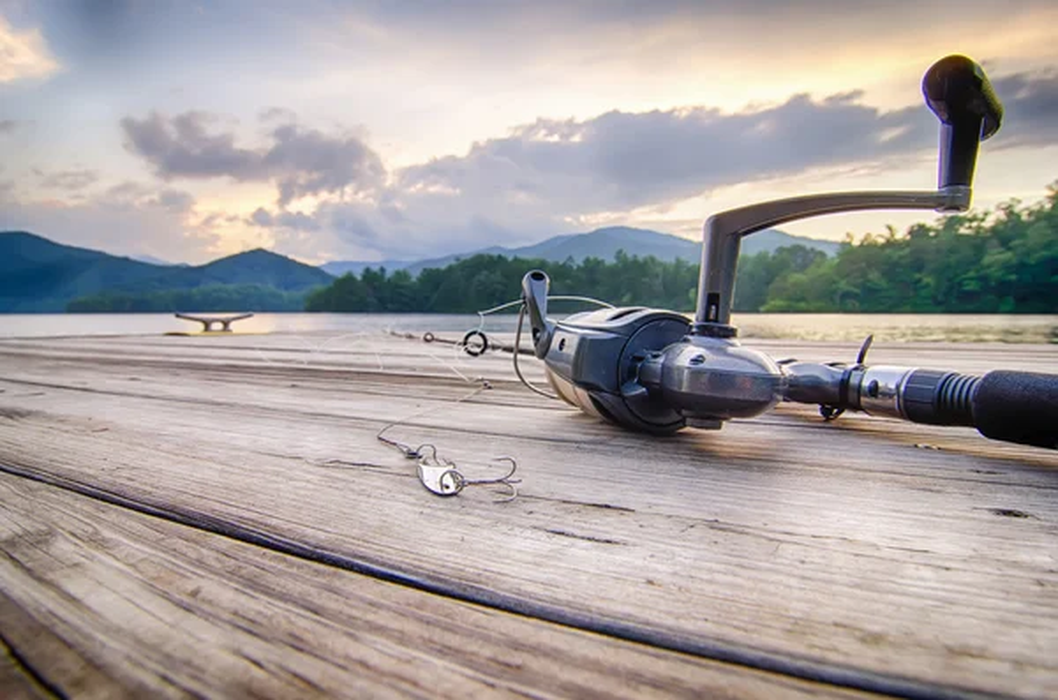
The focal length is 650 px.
**What gripper opening do I need for the reel handle at pixel 961,115? In centimeters, please. Format: JSON**
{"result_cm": 1.9}

**Looking at this picture, how long is the reel handle at pixel 961,115? In centimeters, please. Format: JSON**
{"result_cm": 3.8}

**How far away does the reel handle at pixel 961,115 sit from the point where this was shot? In centimeters, please. Format: JSON**
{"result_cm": 19.3}

